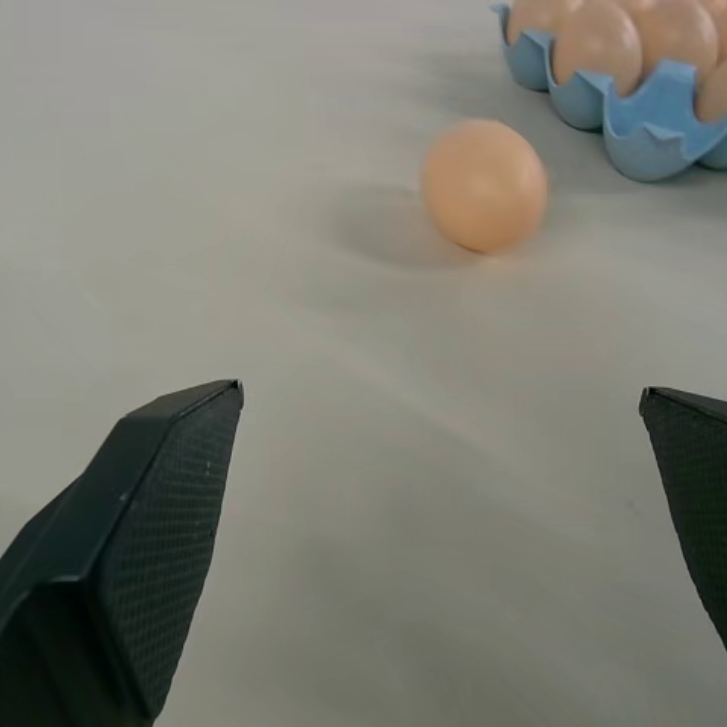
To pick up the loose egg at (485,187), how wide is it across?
It measures about 4.1 centimeters.
